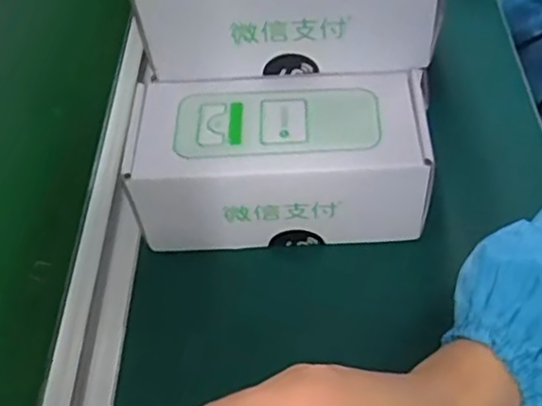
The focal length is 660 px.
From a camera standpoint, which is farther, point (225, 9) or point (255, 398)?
point (225, 9)

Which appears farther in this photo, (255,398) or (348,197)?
(348,197)

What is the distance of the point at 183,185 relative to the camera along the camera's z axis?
15.72 inches

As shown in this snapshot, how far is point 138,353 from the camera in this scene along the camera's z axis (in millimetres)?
423

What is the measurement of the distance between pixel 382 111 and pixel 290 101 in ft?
0.196

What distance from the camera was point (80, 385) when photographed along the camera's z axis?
0.404 metres

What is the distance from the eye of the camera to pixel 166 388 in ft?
1.380

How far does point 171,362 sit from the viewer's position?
427mm

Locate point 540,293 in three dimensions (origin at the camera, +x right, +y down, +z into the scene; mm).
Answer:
(136, 46, 326)

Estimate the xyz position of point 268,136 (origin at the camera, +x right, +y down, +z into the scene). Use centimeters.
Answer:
(-0.2, -4.1, 40.8)

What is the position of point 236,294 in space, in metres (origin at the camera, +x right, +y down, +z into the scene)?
(-0.023, 0.061, 0.440)

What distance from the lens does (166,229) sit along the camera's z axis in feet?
1.429

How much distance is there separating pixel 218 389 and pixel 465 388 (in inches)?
6.83

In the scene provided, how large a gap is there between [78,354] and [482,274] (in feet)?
0.807

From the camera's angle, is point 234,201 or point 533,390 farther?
point 234,201

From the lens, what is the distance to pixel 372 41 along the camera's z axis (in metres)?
0.419

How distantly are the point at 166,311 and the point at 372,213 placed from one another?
0.148m

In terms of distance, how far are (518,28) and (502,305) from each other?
1.995 feet

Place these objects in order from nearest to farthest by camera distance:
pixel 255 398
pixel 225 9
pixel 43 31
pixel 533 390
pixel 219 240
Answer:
pixel 255 398
pixel 533 390
pixel 225 9
pixel 219 240
pixel 43 31

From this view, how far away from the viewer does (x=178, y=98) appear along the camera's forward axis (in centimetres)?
43.9

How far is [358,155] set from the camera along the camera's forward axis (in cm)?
39.0

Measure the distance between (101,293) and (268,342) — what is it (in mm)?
112

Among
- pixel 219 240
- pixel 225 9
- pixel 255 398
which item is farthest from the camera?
pixel 219 240
